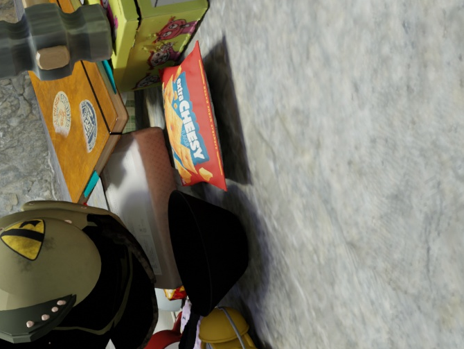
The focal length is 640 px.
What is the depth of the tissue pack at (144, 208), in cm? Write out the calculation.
Opposite edges: (127, 133), (166, 289)
Real span ≈ 18.4 cm
Span in the image = √((166 - 127)² + (289 - 133)²) = 161 px
Depth = focal length × real span / span in the image = 640 × 18.4 / 161 = 73.1 cm
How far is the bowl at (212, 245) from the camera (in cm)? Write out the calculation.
Opposite edges: (176, 190), (205, 316)
Real span ≈ 12.4 cm
Span in the image = √((205 - 176)² + (316 - 190)²) = 129 px
Depth = focal length × real span / span in the image = 640 × 12.4 / 129 = 61.5 cm
